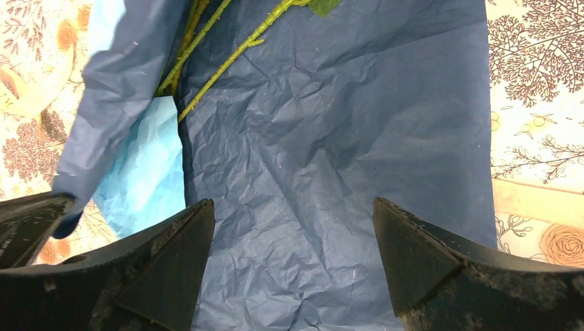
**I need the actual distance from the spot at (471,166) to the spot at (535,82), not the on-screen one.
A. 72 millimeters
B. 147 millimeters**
A.

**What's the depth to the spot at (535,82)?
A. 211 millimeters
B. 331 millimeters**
A.

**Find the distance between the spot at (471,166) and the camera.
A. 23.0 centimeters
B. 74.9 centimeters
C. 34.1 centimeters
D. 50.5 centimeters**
A.

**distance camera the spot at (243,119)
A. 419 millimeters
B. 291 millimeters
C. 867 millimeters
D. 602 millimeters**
B.

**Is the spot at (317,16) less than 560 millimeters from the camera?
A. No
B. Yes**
B.

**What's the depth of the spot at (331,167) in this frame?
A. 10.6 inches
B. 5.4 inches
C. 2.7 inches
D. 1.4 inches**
A.

